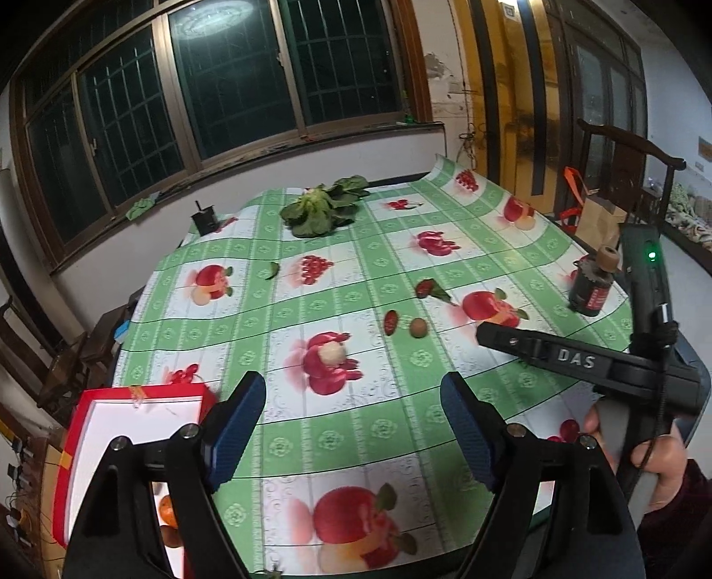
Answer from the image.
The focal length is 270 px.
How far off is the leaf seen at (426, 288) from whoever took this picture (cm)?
About 34.6 centimeters

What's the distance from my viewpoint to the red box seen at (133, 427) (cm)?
About 23.6 centimeters

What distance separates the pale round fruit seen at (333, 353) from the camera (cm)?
About 28.3 centimeters

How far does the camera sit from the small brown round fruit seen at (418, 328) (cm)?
About 29.3 centimeters

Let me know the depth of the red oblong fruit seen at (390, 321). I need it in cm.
About 31.2 centimeters

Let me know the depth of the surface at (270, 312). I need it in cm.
About 38.2 centimeters

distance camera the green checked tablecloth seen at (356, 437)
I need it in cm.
About 22.5 centimeters

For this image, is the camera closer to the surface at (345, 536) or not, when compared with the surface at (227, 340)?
Yes

